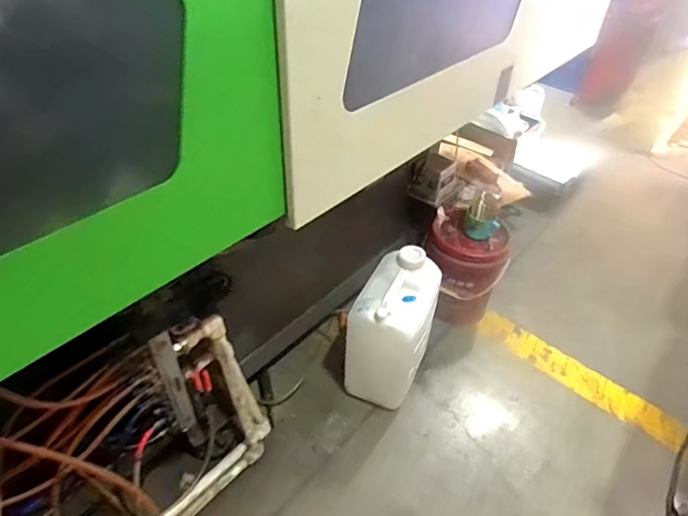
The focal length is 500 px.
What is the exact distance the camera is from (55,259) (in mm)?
701

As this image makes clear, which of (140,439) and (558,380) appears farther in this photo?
(558,380)

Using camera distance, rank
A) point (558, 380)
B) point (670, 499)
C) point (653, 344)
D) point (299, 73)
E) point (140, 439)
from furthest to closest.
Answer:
point (653, 344) > point (558, 380) > point (670, 499) > point (140, 439) > point (299, 73)

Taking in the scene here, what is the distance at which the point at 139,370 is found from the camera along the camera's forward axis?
109.5 cm

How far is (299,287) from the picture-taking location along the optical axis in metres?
1.798

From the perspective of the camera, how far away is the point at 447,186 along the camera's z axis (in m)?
1.827

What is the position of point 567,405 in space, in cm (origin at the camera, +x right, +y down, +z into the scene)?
(75.4, 49.9, 163.4)

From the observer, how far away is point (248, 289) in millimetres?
1658

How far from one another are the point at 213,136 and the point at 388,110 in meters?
0.418

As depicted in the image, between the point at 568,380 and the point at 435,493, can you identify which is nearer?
the point at 435,493

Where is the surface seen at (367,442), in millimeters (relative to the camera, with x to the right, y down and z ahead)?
(75, 585, 1579)

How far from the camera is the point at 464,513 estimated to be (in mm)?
1395

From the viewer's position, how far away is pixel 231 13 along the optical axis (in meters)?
0.721

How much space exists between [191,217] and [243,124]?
0.175 metres

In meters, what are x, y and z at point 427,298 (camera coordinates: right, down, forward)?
(0.258, 0.124, 1.519)

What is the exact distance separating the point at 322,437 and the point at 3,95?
3.979 ft

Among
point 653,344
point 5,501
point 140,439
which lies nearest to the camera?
point 5,501

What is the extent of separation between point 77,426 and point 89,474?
28.4 centimetres

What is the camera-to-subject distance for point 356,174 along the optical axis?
108.7cm

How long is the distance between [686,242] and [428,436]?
5.292ft

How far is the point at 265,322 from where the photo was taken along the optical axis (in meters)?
1.763

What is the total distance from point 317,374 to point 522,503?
2.425 feet
